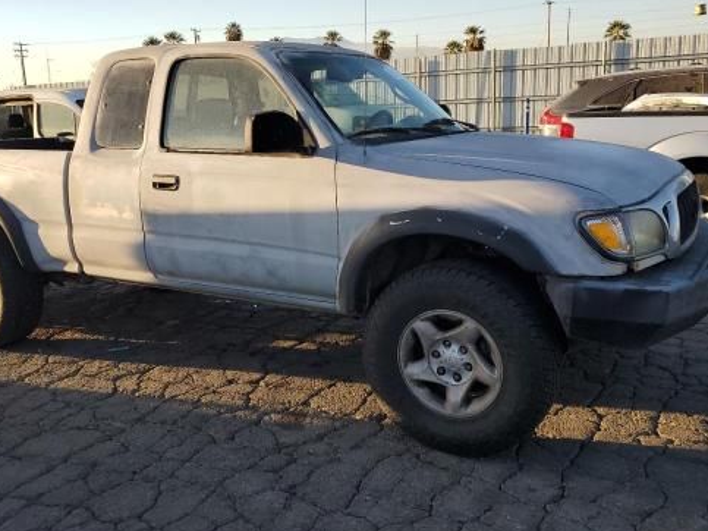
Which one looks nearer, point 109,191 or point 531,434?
point 531,434

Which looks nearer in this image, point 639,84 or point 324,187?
point 324,187

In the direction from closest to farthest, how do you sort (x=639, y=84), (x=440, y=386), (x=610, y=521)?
1. (x=610, y=521)
2. (x=440, y=386)
3. (x=639, y=84)

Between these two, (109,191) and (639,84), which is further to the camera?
(639,84)

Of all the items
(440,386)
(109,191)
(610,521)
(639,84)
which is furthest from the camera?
(639,84)

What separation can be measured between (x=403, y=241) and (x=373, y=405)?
1.01 meters

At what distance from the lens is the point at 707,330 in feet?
17.5

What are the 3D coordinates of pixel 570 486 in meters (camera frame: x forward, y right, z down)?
(3.33, 0.93, 0.94)

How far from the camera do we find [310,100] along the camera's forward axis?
391 cm

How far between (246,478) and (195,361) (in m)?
1.66

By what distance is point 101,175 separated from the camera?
176 inches

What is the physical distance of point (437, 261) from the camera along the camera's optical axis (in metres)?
3.61

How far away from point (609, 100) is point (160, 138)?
19.1 feet

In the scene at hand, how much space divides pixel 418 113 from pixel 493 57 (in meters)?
16.7

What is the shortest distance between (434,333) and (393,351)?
221 millimetres

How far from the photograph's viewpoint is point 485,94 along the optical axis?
68.0ft

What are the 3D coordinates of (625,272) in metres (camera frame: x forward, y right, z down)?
(3.30, 1.14, 0.03)

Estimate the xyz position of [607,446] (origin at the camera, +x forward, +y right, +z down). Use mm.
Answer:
(3695, 1197, 856)

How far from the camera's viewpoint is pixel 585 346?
4.91m

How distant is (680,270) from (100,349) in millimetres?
3694

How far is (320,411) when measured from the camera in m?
4.14

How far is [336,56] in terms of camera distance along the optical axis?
4.55 metres

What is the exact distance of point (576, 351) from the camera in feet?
16.1
